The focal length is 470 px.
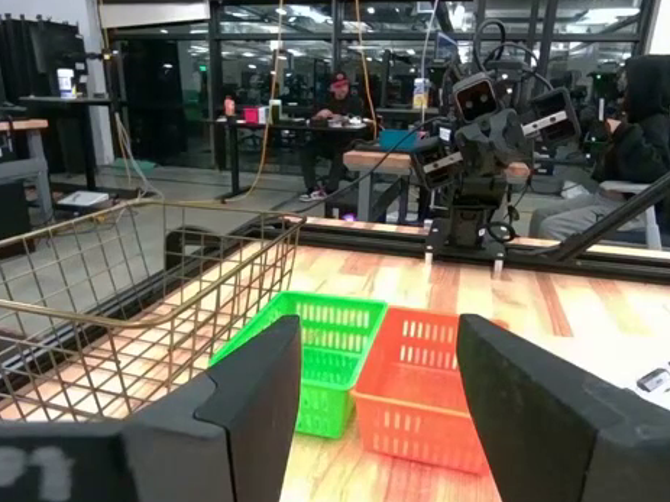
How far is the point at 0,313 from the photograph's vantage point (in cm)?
238.9

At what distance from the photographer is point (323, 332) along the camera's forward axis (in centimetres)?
47.6

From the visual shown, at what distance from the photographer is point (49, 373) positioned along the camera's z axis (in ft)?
1.389

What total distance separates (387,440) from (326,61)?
505.3 centimetres

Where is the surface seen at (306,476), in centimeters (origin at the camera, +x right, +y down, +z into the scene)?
(-2.0, 15.7, 32.4)

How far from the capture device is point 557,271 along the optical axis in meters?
0.739

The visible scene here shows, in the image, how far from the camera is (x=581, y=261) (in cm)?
74.7

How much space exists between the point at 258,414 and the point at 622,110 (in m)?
2.401

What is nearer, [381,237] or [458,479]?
[458,479]

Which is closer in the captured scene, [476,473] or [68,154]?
[476,473]

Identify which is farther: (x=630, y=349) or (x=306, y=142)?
(x=306, y=142)

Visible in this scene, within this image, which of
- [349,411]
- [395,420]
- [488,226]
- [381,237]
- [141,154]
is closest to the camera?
[395,420]

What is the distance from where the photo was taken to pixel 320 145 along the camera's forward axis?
485.0 cm

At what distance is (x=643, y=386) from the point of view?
0.357 meters

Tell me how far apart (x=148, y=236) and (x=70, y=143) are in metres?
1.884

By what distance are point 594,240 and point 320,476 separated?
607 mm

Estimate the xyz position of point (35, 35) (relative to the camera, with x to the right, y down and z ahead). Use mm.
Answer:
(-2425, -1745, 3805)

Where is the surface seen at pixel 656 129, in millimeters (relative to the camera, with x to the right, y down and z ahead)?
(1370, -519, 1965)

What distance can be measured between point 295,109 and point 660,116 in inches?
143.82

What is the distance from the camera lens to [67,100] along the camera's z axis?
12.266 ft

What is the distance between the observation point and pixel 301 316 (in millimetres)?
481

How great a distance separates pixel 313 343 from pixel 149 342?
0.173m

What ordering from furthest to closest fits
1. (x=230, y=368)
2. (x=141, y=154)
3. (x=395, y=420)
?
(x=141, y=154) > (x=395, y=420) > (x=230, y=368)
